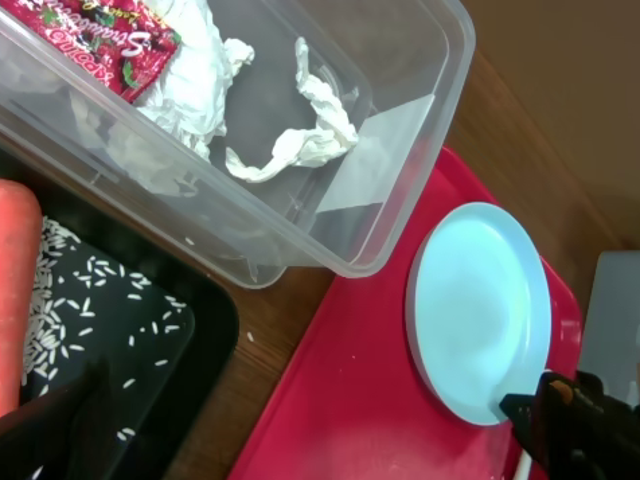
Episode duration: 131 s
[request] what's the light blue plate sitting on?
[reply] A red tray
[request] Pixel [596, 362] vs the red wrapper located at [97, 31], which is nearer the lens? Format: JSON
[reply] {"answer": "red wrapper located at [97, 31]"}
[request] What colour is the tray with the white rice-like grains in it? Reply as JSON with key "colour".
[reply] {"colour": "black"}
[request] how far away is pixel [375, 361] from the camera in this shot
Give it in centimetres. Format: JSON
[reply] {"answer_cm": 32.0}
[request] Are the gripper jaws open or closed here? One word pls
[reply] Open
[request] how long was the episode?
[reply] The episode lasted 131 s.
[request] Range to pixel [129, 186]? Give it in centimetres. Format: JSON
[reply] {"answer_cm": 23.3}
[request] Is pixel [117, 359] in excess of 42 centimetres from the lens? Format: JSON
[reply] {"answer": false}
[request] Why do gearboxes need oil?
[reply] Oil reduces friction and wear between the gear teeth and helps carry heat away.
